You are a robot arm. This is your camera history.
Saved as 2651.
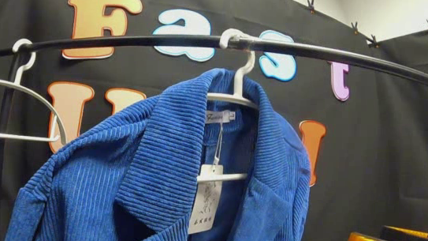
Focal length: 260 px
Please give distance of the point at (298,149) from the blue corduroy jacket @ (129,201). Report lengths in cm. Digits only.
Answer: 25.0
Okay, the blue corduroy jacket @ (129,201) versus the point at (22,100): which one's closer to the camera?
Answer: blue corduroy jacket @ (129,201)
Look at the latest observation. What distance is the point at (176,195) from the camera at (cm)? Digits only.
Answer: 18.5
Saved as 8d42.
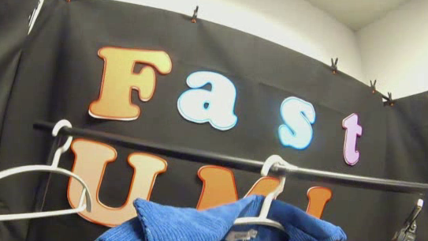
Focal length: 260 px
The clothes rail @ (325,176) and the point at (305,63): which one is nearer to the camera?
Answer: clothes rail @ (325,176)
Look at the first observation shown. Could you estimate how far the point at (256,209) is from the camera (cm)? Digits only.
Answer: 27.1
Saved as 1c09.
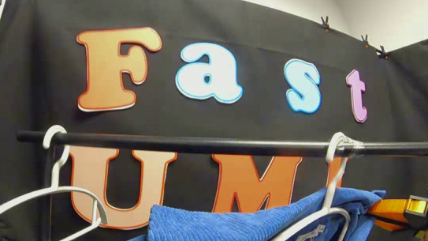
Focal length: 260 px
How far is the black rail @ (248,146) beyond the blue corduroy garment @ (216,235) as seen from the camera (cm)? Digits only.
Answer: 10.8
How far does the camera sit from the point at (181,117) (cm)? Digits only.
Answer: 73.2
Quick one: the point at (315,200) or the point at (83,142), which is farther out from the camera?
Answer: point at (83,142)
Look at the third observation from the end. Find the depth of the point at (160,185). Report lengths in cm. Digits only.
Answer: 18.3
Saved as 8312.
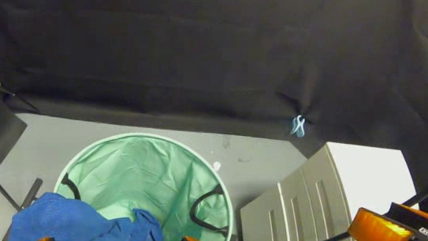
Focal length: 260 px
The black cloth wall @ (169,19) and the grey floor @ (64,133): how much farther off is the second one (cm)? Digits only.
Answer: 20.8
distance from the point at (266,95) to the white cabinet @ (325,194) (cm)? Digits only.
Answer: 64.2
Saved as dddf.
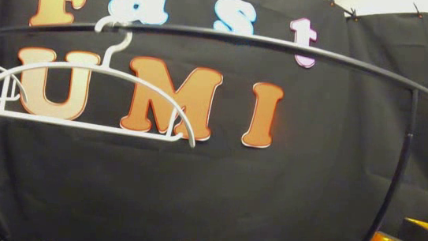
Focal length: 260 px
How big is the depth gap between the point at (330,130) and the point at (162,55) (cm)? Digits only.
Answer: 20.6
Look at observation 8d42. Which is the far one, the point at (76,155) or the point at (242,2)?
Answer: point at (242,2)
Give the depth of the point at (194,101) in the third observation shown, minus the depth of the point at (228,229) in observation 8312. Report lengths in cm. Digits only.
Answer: 24.7
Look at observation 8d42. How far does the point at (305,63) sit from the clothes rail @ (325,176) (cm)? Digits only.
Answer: 93.8
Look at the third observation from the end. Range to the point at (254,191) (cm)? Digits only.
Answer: 78.7
